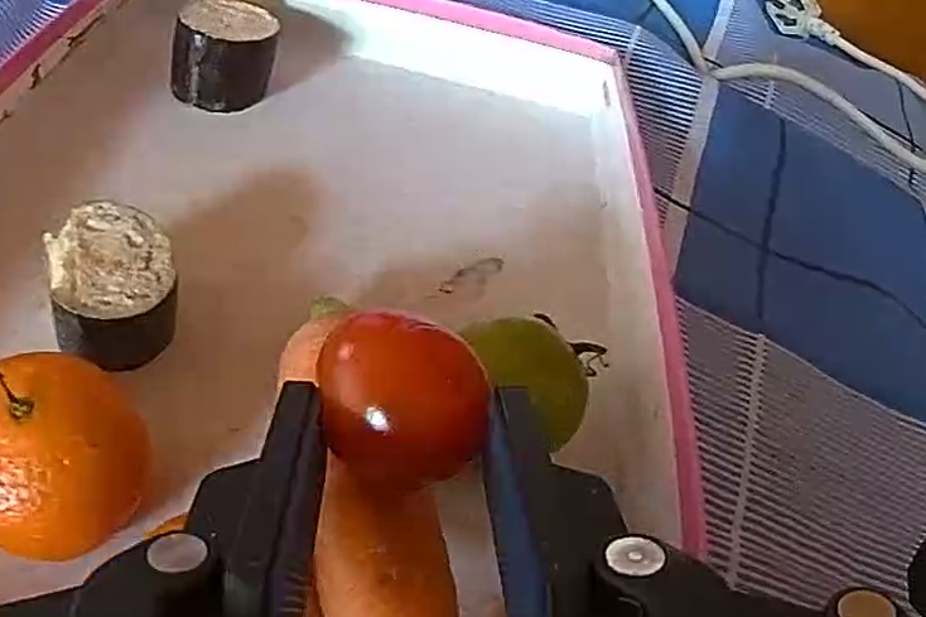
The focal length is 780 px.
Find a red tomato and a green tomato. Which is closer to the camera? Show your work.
Red tomato: pixel (403, 384), depth ≈ 11.2 cm
Green tomato: pixel (529, 356), depth ≈ 15.8 cm
Compare the depths: 11.2 < 15.8
Closer to the camera: red tomato
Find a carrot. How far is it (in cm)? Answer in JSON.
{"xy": [381, 555], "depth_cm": 11.4}
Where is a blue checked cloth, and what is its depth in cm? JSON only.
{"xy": [830, 345], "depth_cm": 23.4}
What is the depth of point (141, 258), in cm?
16.3
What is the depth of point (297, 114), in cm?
25.9
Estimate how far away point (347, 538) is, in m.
0.116
